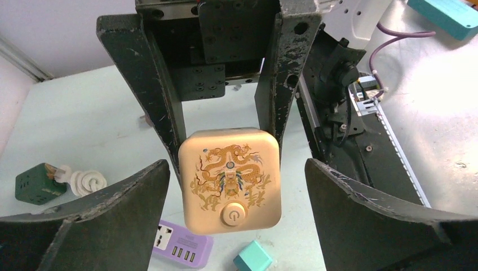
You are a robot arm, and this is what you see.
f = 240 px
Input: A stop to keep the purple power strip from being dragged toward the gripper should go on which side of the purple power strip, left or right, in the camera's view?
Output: right
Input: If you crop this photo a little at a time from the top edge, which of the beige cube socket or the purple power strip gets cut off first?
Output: the beige cube socket
